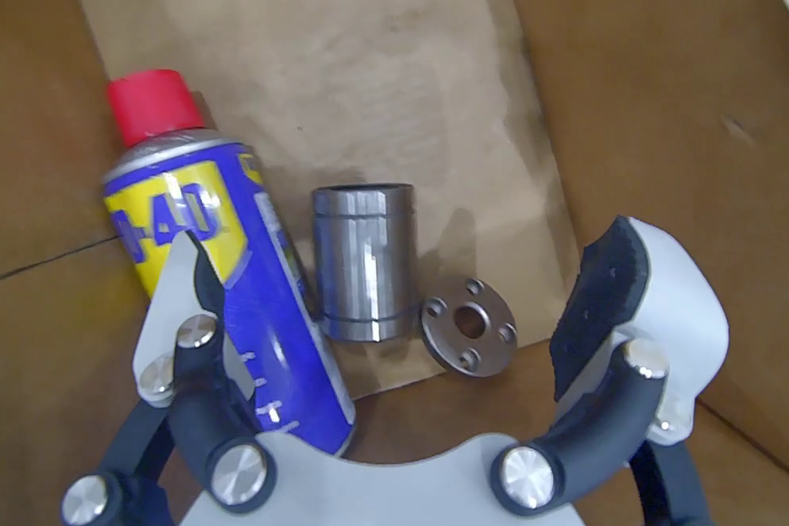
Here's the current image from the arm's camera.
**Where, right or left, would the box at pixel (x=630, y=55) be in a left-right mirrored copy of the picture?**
left

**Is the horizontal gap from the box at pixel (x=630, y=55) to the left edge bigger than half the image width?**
yes

